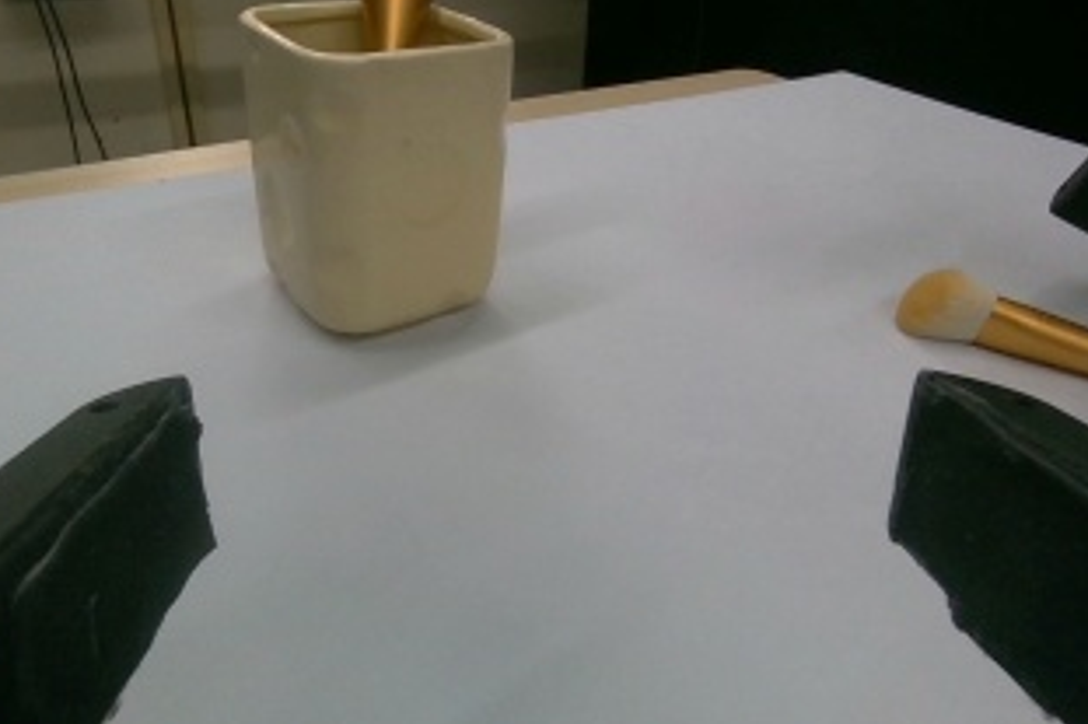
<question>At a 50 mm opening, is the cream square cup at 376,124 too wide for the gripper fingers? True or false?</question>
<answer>True.</answer>
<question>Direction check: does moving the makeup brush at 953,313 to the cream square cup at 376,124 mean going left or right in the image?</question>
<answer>Left.</answer>
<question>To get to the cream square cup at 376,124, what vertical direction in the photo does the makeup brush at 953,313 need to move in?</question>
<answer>Up.</answer>
